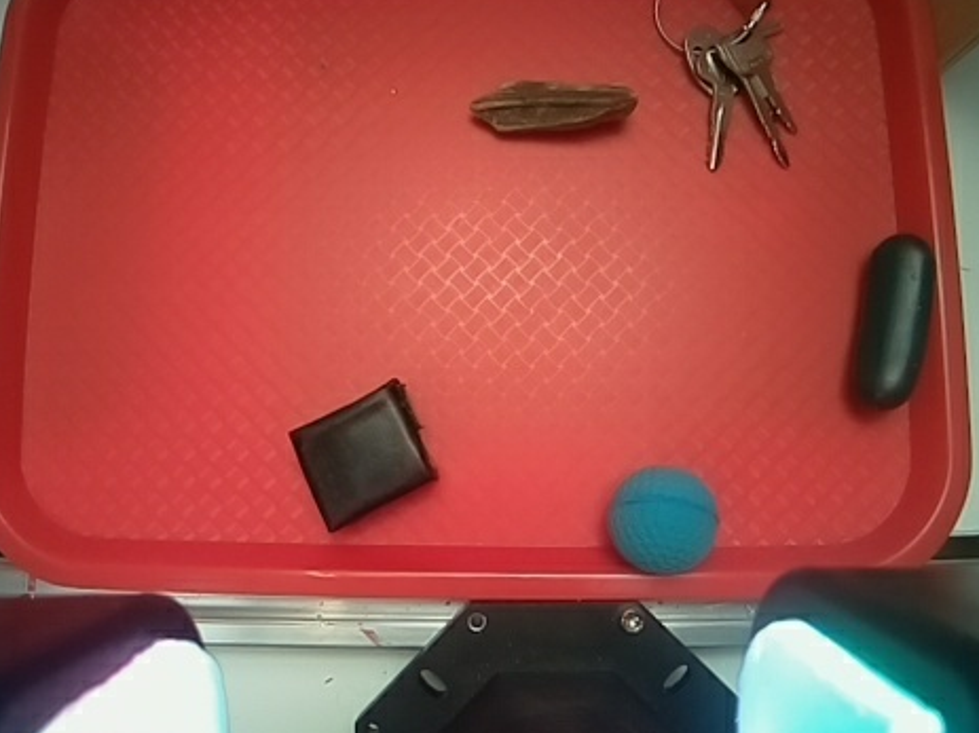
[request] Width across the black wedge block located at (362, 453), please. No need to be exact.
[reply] 0.05 m
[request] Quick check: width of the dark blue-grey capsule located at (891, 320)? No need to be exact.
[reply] 0.03 m
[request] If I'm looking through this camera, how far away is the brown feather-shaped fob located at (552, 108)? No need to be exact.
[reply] 0.30 m
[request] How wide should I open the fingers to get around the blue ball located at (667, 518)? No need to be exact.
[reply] 0.04 m
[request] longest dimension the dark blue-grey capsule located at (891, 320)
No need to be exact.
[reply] 0.07 m
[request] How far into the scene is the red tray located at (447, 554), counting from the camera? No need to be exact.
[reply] 0.28 m
